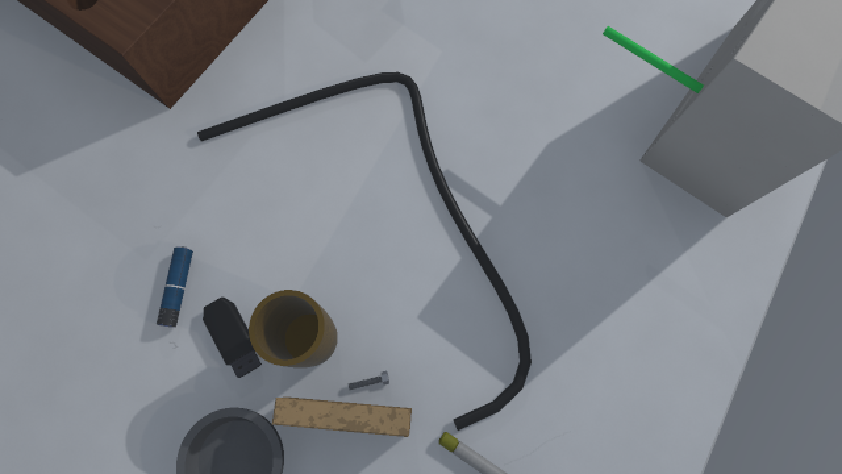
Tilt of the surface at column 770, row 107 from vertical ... 0 degrees
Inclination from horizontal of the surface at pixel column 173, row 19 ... 90 degrees
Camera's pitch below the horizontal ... 75 degrees
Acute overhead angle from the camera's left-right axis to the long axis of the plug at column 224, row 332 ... 58 degrees
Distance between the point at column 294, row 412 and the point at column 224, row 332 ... 6.6 cm
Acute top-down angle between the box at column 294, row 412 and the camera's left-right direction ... 5 degrees
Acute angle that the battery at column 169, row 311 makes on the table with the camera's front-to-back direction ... 8 degrees
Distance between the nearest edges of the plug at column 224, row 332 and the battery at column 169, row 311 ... 1.3 cm
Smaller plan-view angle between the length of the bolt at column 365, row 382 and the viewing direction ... 78 degrees
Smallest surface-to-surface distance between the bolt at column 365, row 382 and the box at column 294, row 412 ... 0.6 cm
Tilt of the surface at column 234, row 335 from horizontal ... 1 degree
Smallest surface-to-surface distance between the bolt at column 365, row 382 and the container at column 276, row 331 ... 1.7 cm
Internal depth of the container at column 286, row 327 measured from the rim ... 5.4 cm
